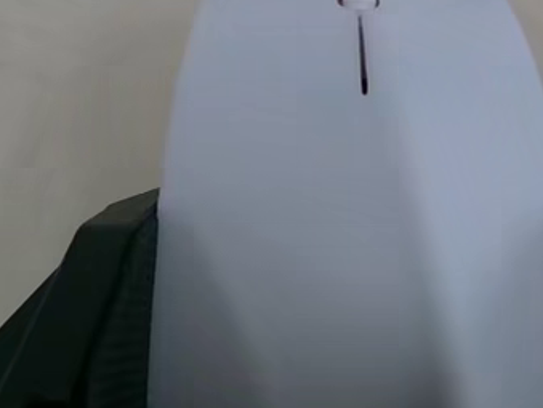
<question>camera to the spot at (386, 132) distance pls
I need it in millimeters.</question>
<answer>Close to 81 mm.</answer>
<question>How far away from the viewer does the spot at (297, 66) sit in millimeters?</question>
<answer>The spot at (297, 66) sits about 88 mm away.</answer>
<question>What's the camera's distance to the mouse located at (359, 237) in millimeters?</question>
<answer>Estimated at 74 mm.</answer>
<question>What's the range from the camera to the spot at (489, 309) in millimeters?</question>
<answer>72 mm or so.</answer>
